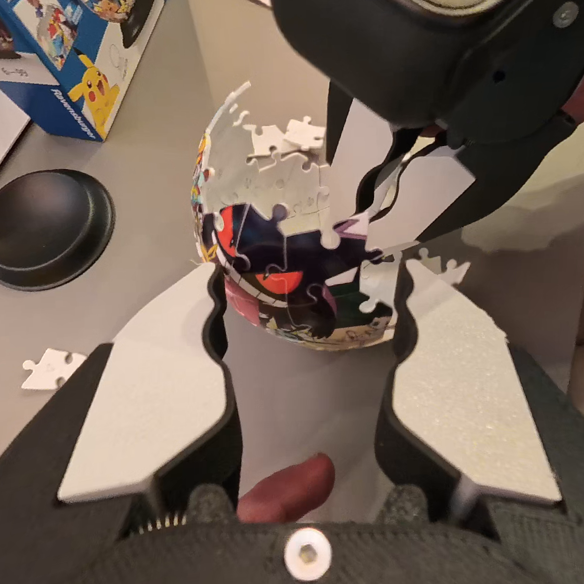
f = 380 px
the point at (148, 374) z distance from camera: 82 millimeters
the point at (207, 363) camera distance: 84 millimeters
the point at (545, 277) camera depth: 225 millimeters
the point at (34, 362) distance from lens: 232 millimeters
